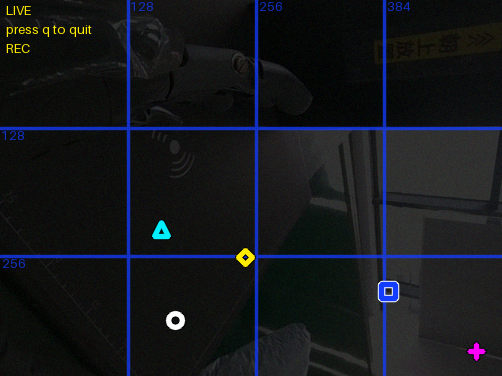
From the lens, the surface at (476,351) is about 1869 millimetres away.
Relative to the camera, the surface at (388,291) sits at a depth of 2493 millimetres.
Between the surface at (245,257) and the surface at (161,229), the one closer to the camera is the surface at (161,229).
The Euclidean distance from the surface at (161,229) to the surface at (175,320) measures 73 millimetres.
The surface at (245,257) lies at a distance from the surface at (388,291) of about 2468 millimetres.
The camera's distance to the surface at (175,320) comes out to 253 millimetres.
